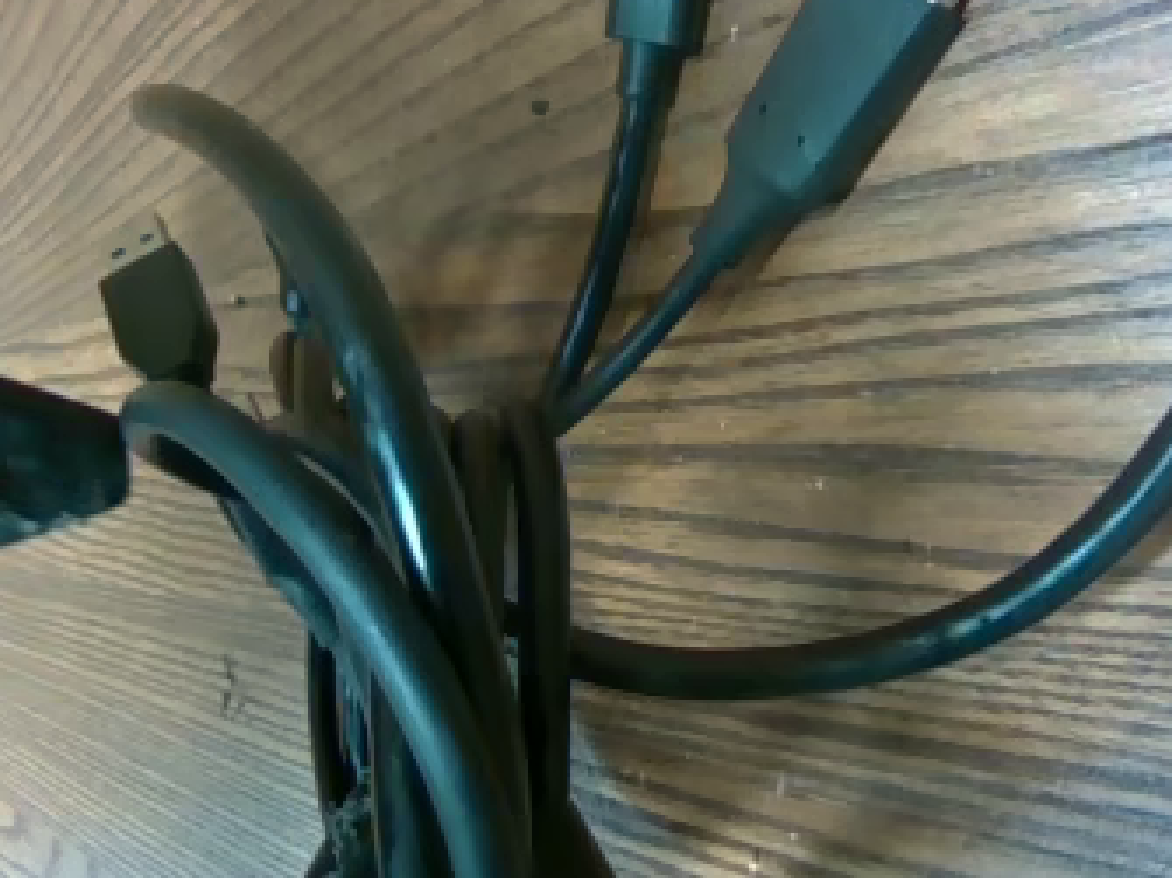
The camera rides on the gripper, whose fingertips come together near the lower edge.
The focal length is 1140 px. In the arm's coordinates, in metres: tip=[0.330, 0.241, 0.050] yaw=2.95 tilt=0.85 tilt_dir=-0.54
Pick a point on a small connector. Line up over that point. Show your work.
Small connector: at (148, 292)
Going straight down, the gripper lands at: (854, 678)
Error right in the picture: about -0.118 m
Error up in the picture: about 0.041 m
Picture right, in the arm's axes = (cos(yaw), sin(yaw)) = (cos(2.95), sin(2.95)) = (-0.982, 0.190)
Picture up, in the arm's axes = (-sin(yaw), cos(yaw)) = (-0.190, -0.982)
Move = error right * picture right + error up * picture up = -0.118 * (-0.982, 0.190) + 0.041 * (-0.190, -0.982) = (0.108, -0.063) m
New position = tip + move = (0.330, 0.241) + (0.108, -0.063) = (0.438, 0.178) m
Length of the move = sqrt(0.108^2 + (-0.063)^2) = 0.125 m
Lined up already (within 0.02 m)? 0.125 >= 0.02, so no
